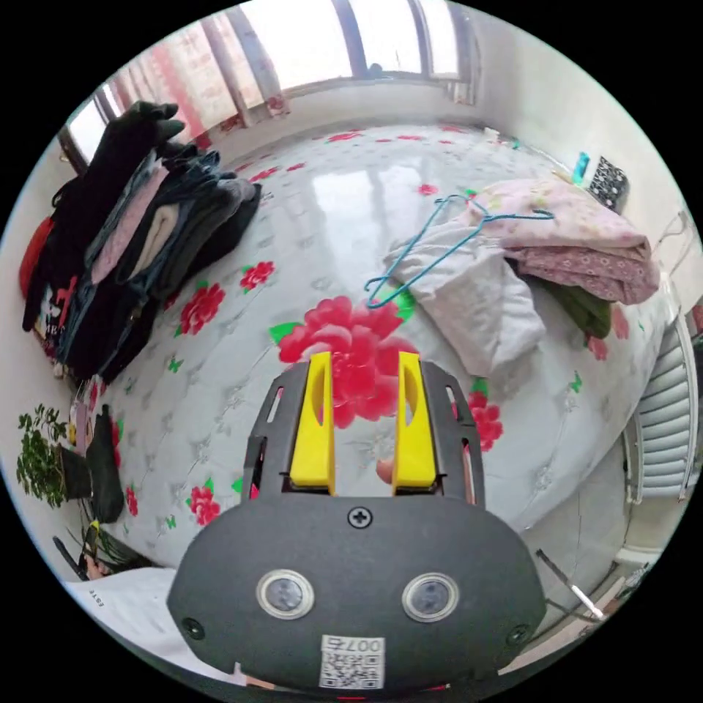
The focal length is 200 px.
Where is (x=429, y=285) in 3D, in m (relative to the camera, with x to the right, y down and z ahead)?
(0.103, -0.098, 0.254)

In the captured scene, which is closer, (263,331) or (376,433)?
(376,433)

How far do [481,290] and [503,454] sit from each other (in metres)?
0.200

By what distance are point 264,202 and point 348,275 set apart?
0.493 meters

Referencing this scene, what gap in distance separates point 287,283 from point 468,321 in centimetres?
30.3

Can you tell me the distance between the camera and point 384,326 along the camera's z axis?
285mm

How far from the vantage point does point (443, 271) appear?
0.252 metres

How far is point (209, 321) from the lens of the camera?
1.173ft

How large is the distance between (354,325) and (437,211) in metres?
0.345

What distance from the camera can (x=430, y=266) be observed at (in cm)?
23.7

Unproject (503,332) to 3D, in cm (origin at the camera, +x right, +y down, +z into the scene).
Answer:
(18.0, -3.2, 20.5)

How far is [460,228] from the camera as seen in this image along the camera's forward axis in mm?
278

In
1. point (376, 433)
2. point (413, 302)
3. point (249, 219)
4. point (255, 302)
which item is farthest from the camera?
point (249, 219)

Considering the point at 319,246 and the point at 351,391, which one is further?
the point at 319,246

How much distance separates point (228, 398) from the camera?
11.34 inches

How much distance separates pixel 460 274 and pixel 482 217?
0.633 feet

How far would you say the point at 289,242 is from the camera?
398mm

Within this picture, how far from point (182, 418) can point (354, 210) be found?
566 millimetres

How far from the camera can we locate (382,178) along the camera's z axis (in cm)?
45.8

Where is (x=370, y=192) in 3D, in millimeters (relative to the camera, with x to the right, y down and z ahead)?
(47, -431, 431)

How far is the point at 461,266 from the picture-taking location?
0.805 ft

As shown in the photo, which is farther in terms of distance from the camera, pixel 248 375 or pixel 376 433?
pixel 248 375

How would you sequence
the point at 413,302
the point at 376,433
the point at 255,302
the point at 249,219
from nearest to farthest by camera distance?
the point at 376,433 → the point at 413,302 → the point at 255,302 → the point at 249,219
